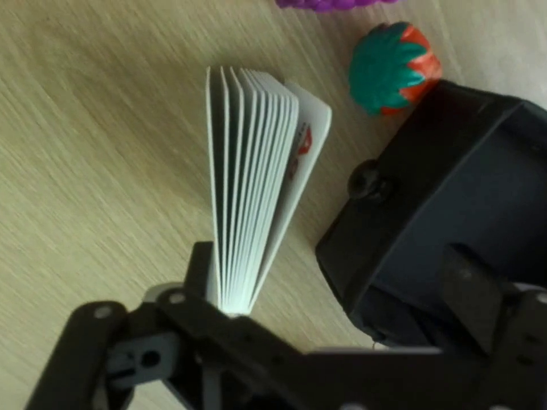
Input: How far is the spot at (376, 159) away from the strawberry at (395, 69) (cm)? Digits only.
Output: 7.2
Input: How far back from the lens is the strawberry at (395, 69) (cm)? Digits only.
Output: 20.2
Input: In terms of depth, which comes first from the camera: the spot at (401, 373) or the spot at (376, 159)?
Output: spot at (401, 373)
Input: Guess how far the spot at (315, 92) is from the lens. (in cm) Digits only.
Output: 24.3
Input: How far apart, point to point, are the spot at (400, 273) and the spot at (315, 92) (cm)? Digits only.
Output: 14.1
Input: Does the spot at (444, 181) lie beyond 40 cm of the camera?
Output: No
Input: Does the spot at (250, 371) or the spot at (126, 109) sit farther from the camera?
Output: spot at (126, 109)
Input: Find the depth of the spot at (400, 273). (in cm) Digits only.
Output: 29.7
